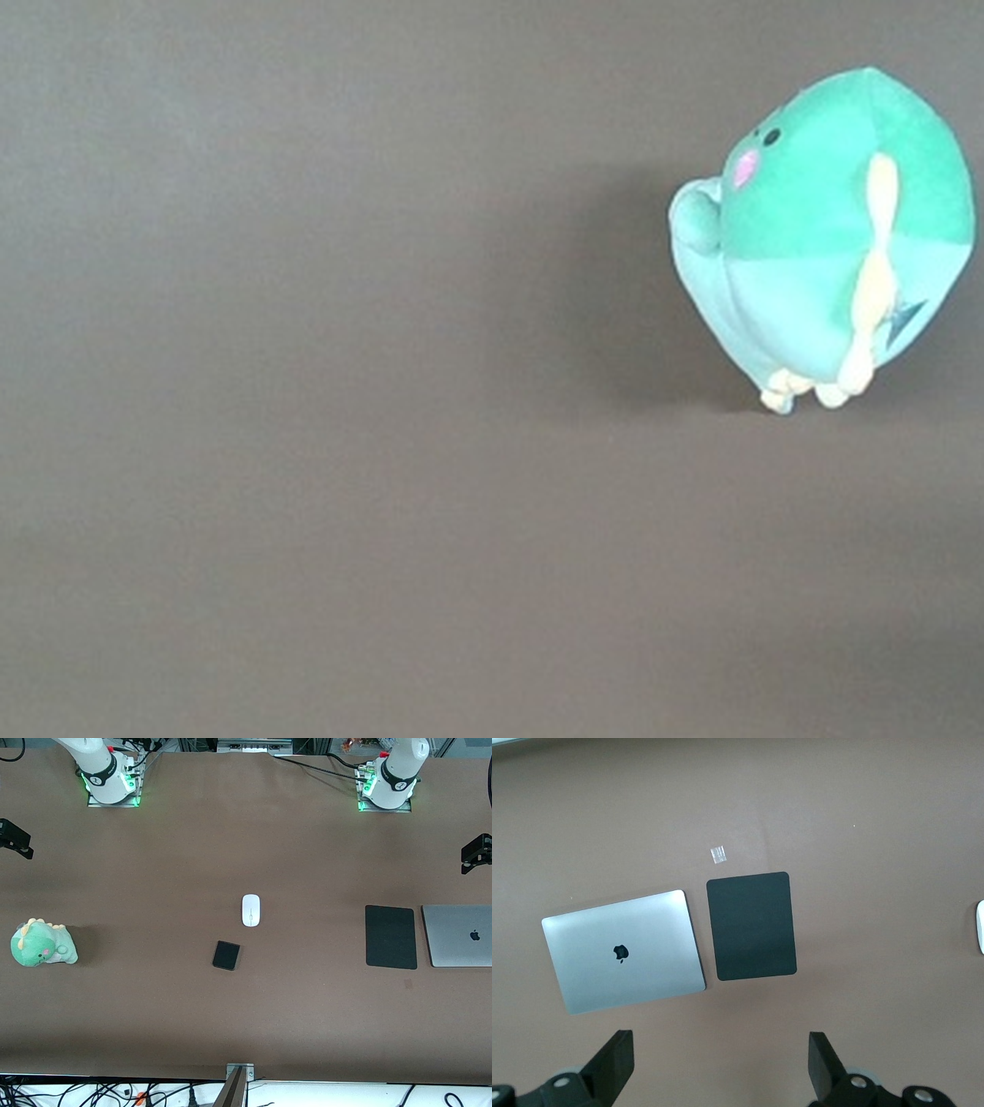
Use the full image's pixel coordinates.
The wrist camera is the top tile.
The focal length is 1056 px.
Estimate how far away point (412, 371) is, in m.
0.606
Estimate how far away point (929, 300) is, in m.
0.424
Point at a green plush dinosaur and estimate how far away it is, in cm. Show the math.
Location: (835, 237)
Endpoints: (750, 135), (915, 337)
Size in pixels = sqrt((915 - 750)^2 + (337 - 135)^2) = 261 px
Physical size ≈ 10.9 cm
Distance from the camera = focal length * physical size / size in pixels = 1056 * 10.9 / 261 = 44.1 cm
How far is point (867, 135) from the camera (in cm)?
41.5
